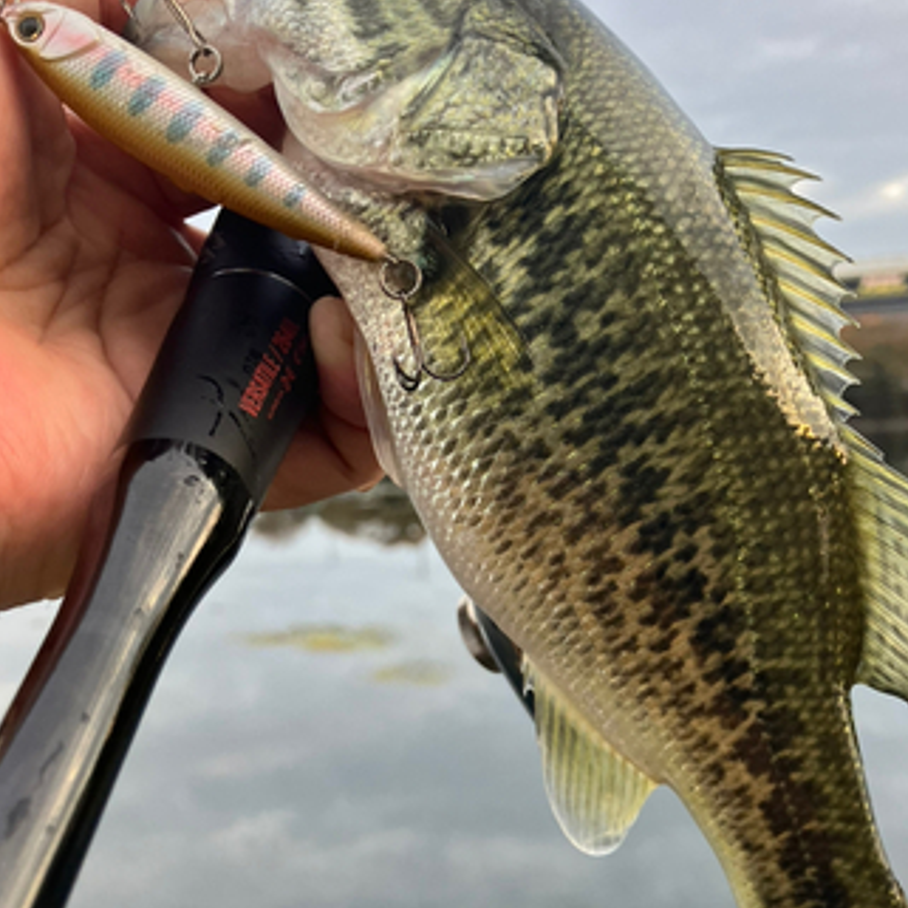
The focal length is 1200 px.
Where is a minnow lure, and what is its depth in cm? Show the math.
Location: (176, 128)
Opposite edges: (1, 7), (388, 258)
Span in the image = sqrt((388 - 1)^2 + (258 - 7)^2) = 461 px
True span ≈ 6.0 cm
Depth = focal length * true span / span in the image = 1200 * 6.0 / 461 = 15.6 cm
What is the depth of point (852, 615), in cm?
18.2
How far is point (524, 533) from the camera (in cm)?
17.4
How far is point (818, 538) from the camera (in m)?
0.18
